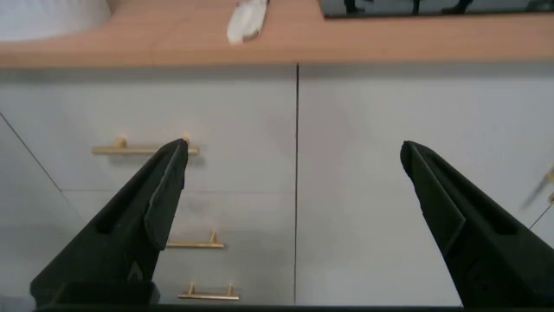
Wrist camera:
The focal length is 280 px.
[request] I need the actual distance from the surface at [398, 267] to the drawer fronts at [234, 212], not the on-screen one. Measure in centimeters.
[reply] Estimated: 37.2 centimeters.
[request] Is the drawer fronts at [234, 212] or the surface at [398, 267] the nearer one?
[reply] The closer one is the drawer fronts at [234, 212].
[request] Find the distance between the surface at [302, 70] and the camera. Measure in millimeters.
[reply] The surface at [302, 70] sits about 293 millimeters away.
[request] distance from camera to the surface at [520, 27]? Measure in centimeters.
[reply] Its depth is about 27.9 centimeters.
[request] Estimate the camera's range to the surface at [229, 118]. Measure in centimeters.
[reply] 34.1 centimeters or so.
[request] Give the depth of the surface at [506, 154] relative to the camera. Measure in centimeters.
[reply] Somewhere near 36.2 centimeters.
